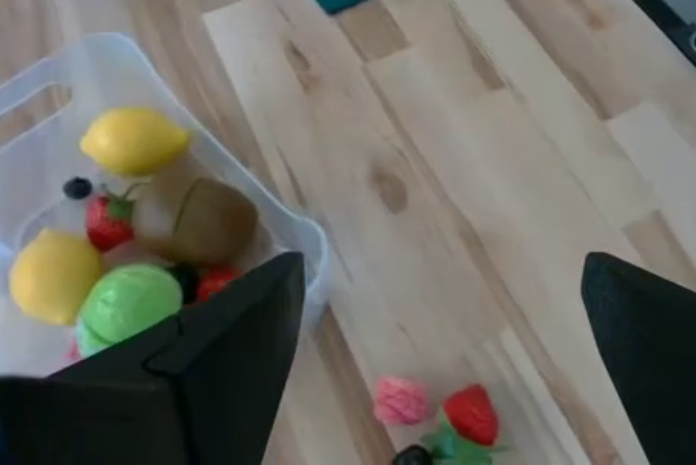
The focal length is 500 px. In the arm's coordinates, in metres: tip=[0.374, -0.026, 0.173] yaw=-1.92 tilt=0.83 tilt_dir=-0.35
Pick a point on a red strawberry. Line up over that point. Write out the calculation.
Red strawberry: at (471, 414)
Where the gripper would land: (431, 381)
Error right in the image: about 0.017 m
Error up in the image: about -0.018 m
Image right, in the arm's axes = (cos(yaw), sin(yaw)) = (cos(-1.92), sin(-1.92)) = (-0.342, -0.940)
Image up, in the arm's axes = (-sin(yaw), cos(yaw)) = (0.940, -0.342)
Move = error right * image right + error up * image up = 0.017 * (-0.342, -0.940) + (-0.018) * (0.940, -0.342) = (-0.023, -0.010) m
New position = tip + move = (0.374, -0.026) + (-0.023, -0.010) = (0.351, -0.036) m
Distance to move = sqrt((-0.023)^2 + (-0.010)^2) = 0.025 m
Lined up to begin with (within 0.02 m)? 0.025 >= 0.02, so no
